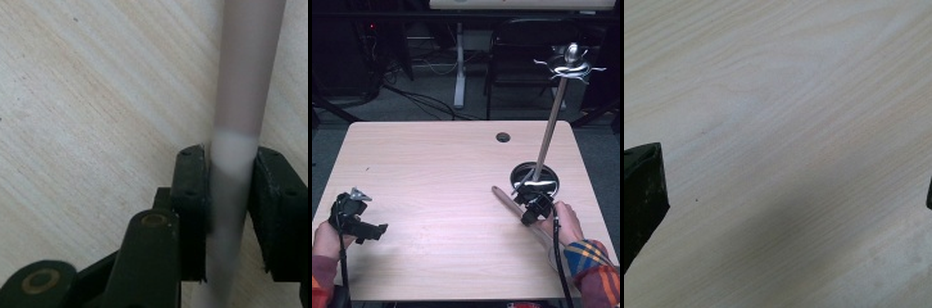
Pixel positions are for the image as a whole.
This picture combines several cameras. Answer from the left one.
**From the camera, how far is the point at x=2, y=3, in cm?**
11.0 cm, roughly.

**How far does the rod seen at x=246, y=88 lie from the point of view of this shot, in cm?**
Looks like 7.2 cm.

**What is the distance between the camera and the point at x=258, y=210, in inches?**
3.2 in from the camera.

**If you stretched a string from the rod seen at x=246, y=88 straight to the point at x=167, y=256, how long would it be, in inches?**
1.7 in

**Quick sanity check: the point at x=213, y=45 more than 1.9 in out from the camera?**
yes

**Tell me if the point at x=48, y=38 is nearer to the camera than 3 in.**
no

